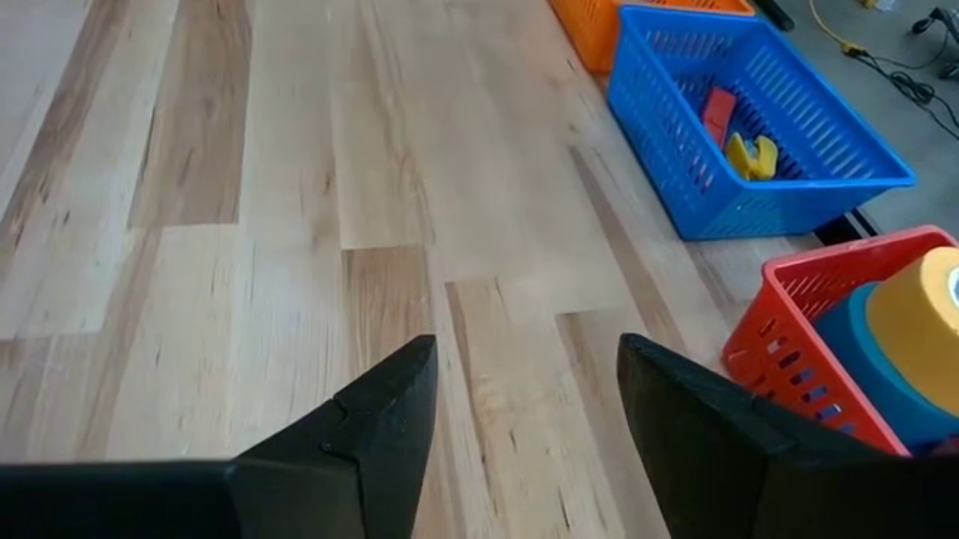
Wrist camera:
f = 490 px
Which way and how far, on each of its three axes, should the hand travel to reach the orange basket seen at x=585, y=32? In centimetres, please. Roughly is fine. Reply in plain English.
6 centimeters to the right, 9 centimeters up and 28 centimeters forward in the gripper frame.
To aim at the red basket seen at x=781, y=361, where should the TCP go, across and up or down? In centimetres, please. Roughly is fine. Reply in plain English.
About 10 centimeters to the right and 4 centimeters down.
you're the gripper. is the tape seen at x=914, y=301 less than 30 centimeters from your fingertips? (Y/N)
Y
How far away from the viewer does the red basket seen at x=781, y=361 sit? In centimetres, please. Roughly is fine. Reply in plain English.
It's about 19 centimeters away.
